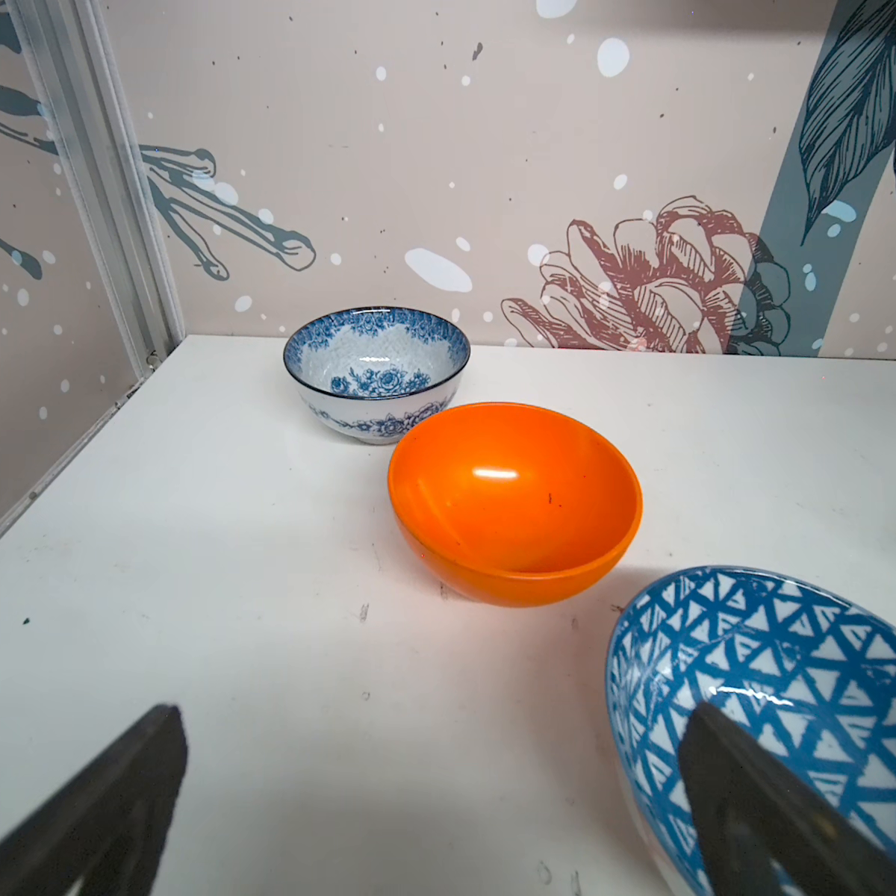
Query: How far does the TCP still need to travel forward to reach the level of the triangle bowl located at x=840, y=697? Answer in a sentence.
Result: To be level with the triangle bowl located at x=840, y=697, the gripper must still advance 5.7 cm.
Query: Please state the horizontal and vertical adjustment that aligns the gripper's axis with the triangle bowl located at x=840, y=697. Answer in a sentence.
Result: The alignment correction needed for the triangle bowl located at x=840, y=697 in the tool frame is 14.8 cm to the right and 6.9 cm down.
